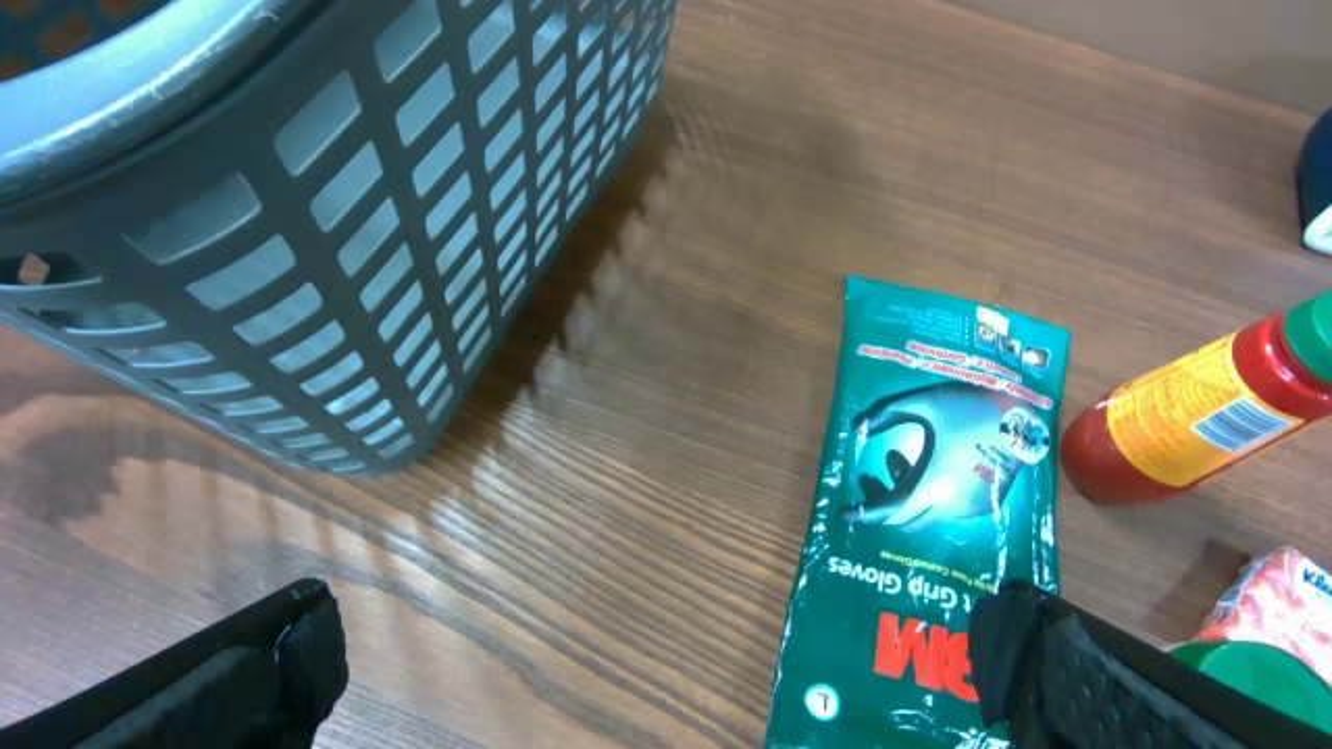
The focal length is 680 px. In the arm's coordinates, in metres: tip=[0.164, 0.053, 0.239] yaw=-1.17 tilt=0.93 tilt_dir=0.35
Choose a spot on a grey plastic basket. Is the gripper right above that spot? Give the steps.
Grey plastic basket: at (302, 184)
Spot straight below the gripper: (630, 691)
Offset right in the image ~ -0.086 m
Offset up in the image ~ 0.103 m
Image right, in the arm's axes = (cos(yaw), sin(yaw)) = (cos(-1.17), sin(-1.17)) = (0.390, -0.921)
Image up, in the arm's axes = (-sin(yaw), cos(yaw)) = (0.921, 0.390)
Move = offset right * image right + offset up * image up = -0.086 * (0.390, -0.921) + 0.103 * (0.921, 0.390) = (0.061, 0.119) m
New position = tip + move = (0.164, 0.053) + (0.061, 0.119) = (0.225, 0.172) m
Distance to move = sqrt(0.061**2 + 0.119**2) = 0.134 m
Lined up (within 0.02 m)? 0.134 >= 0.02, so no
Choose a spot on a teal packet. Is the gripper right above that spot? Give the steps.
Teal packet: at (931, 519)
Spot straight below the gripper: (630, 691)
Offset right in the image ~ 0.156 m
Offset up in the image ~ 0.083 m
Image right, in the arm's axes = (cos(yaw), sin(yaw)) = (cos(-1.17), sin(-1.17)) = (0.390, -0.921)
Image up, in the arm's axes = (-sin(yaw), cos(yaw)) = (0.921, 0.390)
Move = offset right * image right + offset up * image up = 0.156 * (0.390, -0.921) + 0.083 * (0.921, 0.390) = (0.137, -0.111) m
New position = tip + move = (0.164, 0.053) + (0.137, -0.111) = (0.301, -0.058) m
Distance to move = sqrt(0.137**2 + (-0.111)**2) = 0.176 m
Lined up (within 0.02 m)? 0.176 >= 0.02, so no
